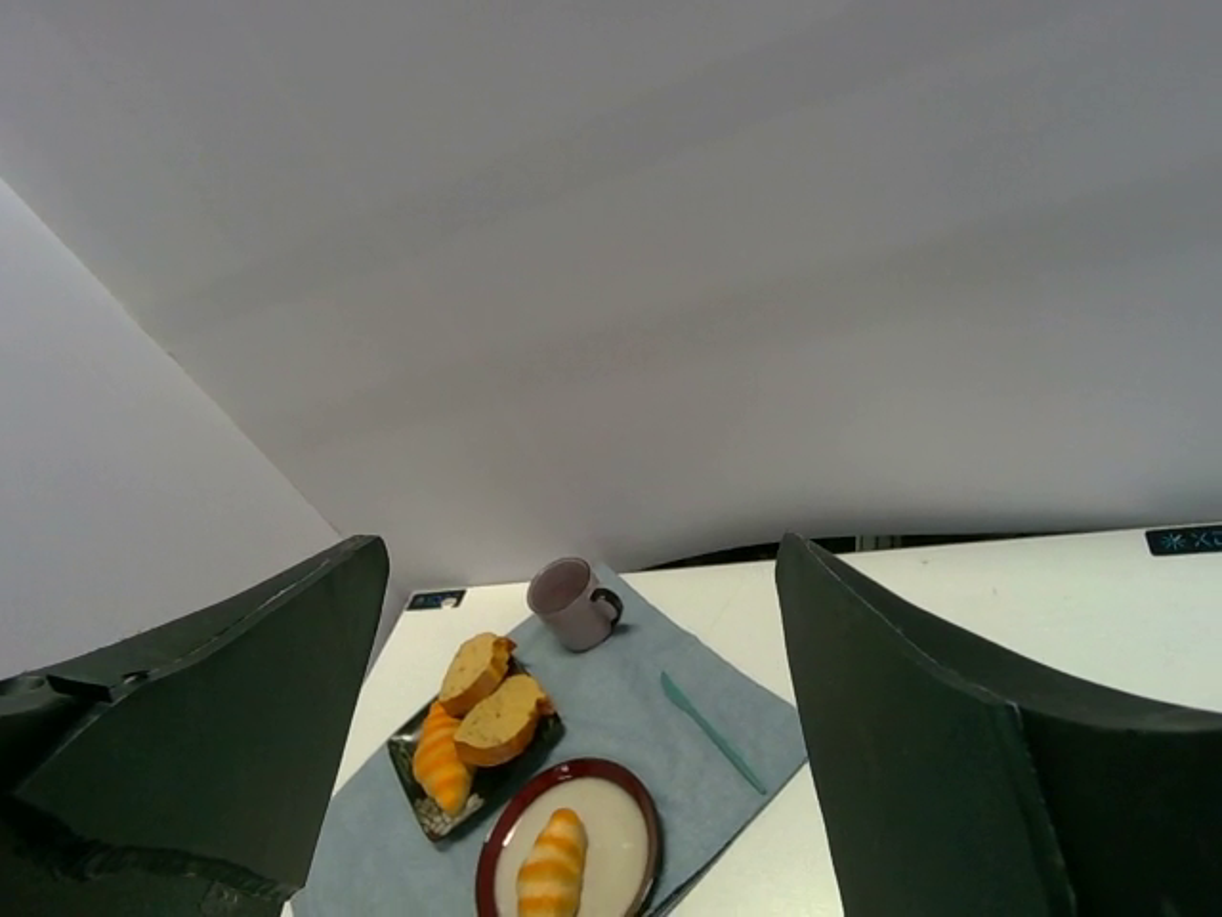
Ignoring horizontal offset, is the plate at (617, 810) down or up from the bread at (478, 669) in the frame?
down
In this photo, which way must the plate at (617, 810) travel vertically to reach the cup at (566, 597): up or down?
up
